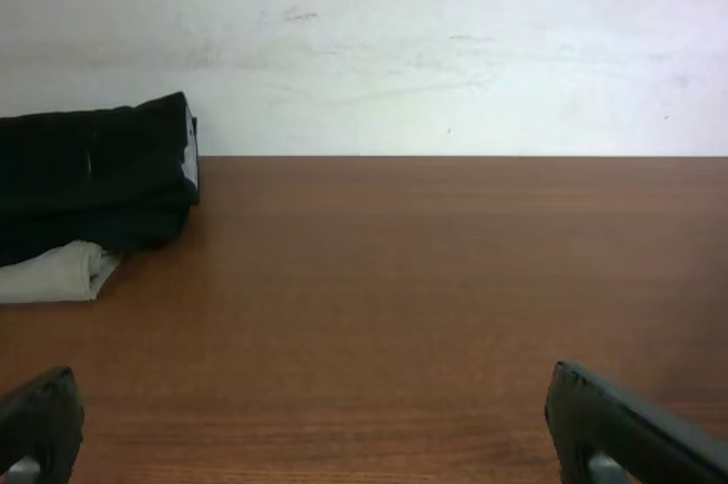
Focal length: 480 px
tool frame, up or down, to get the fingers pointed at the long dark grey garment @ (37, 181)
down

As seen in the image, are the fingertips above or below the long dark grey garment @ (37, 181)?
below

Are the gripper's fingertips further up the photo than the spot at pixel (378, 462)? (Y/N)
Y

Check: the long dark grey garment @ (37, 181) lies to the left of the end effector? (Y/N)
Y

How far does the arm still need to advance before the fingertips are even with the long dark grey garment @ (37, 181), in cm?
34.1

